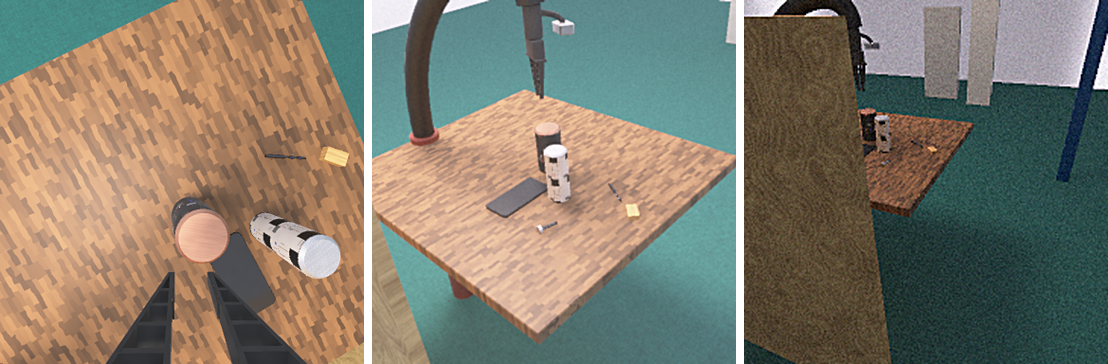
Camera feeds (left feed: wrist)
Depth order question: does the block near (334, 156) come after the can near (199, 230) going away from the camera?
Yes.

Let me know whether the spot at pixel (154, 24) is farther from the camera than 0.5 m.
No.

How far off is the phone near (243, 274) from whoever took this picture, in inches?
~13.7 in.

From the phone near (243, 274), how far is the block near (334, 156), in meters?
~0.271 m.

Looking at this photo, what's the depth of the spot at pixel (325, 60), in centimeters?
~35.0 cm.

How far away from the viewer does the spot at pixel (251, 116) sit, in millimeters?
~342 mm.

